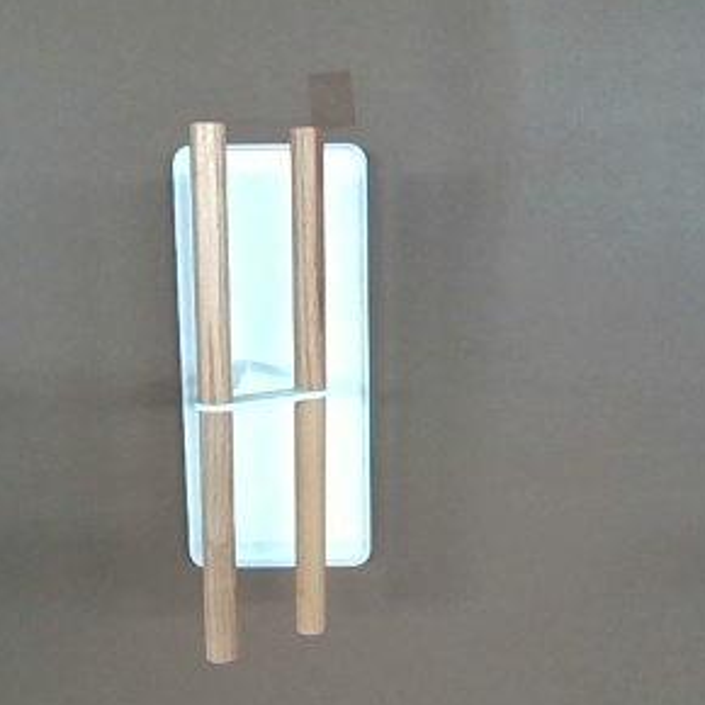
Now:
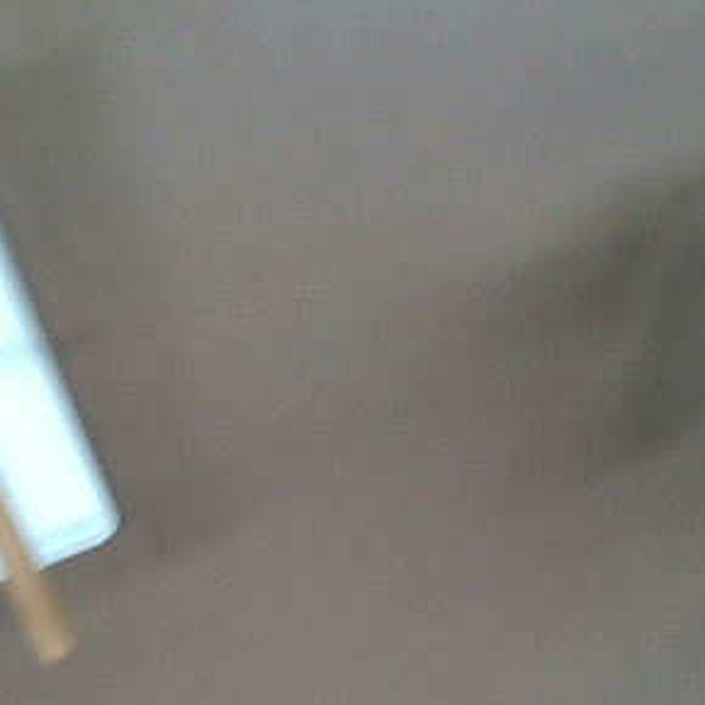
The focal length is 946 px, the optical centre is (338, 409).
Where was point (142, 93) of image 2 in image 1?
[519, 223]
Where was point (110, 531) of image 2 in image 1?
[363, 559]
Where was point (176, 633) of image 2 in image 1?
[379, 669]
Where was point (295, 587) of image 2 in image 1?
[492, 670]
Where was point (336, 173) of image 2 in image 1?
[652, 333]
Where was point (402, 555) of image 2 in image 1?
[594, 680]
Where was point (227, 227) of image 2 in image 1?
[547, 347]
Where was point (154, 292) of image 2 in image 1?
[470, 380]
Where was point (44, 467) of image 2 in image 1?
[335, 488]
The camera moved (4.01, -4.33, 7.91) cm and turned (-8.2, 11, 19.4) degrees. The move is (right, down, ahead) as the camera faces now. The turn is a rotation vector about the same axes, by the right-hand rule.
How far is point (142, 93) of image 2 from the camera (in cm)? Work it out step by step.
Same point in image 1: (519, 223)
Lens distortion: small
With the camera's turn undone = (519, 223) rotated by (8.2, -11, -19.4) degrees = (245, 61)
Shift in x = 245 - 142 = 103 px
Pixels from centre = 245 - 338 = -93 px
Depth = (focal length * move right - pixels from centre * move ahead) / shift = (946 * 4.01 - (-93) * 7.91) / 103 = (3793.46 - (-735.63)) / 103 = 4529.09 / 103 = 44.0 cm
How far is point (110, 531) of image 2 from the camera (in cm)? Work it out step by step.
Same point in image 1: (363, 559)
Lens distortion: small
With the camera's turn undone = (363, 559) rotated by (8.2, -11, -19.4) degrees = (210, 439)
Shift in x = 210 - 110 = 100 px
Pixels from centre = 210 - 338 = -128 px
Depth = (focal length * move right - pixels from centre * move ahead) / shift = (946 * 4.01 - (-128) * 7.91) / 100 = (3793.46 - (-1012.48)) / 100 = 4805.94 / 100 = 48.1 cm
